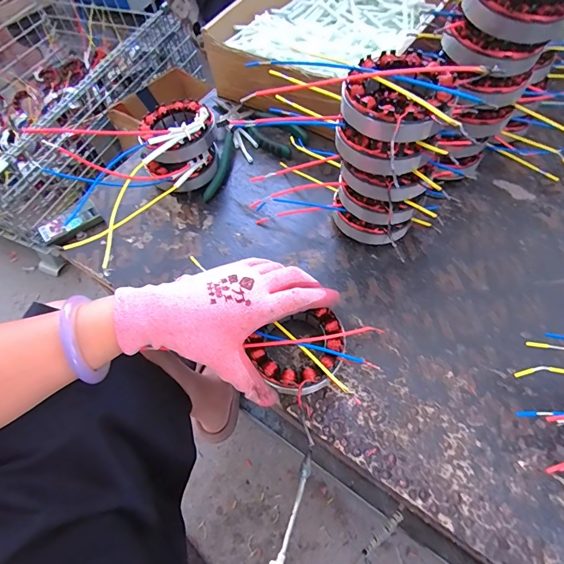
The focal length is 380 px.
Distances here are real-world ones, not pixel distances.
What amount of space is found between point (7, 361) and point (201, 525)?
0.658m

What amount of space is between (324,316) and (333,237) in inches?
4.49

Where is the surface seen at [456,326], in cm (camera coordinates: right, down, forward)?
(16.6, 4.2, 36.2)

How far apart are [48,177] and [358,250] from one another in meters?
0.833

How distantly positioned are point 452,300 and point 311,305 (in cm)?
15.4

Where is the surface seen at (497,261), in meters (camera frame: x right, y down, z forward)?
(0.226, -0.022, 0.398)

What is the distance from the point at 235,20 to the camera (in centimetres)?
50.8

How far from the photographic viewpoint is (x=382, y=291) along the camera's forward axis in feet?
1.261

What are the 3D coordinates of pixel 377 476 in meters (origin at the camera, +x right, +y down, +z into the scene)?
(0.075, 0.154, 0.302)

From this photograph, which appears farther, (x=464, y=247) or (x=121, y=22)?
(x=121, y=22)

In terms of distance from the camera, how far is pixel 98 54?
47.89 inches

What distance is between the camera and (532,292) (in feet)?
1.241

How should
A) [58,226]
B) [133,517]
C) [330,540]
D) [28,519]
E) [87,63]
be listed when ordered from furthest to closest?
[87,63]
[330,540]
[58,226]
[133,517]
[28,519]

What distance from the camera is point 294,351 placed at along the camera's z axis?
35.6 centimetres

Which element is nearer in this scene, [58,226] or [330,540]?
[58,226]

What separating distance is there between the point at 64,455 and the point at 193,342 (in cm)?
14.7

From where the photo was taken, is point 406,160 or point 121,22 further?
point 121,22

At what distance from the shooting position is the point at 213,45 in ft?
1.534

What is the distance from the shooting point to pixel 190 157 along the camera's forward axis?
16.61 inches

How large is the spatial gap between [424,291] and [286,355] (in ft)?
0.506

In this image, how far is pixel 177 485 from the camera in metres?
0.513

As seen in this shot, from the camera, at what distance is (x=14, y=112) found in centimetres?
119.8

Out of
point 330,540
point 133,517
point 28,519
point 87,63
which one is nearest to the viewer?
point 28,519
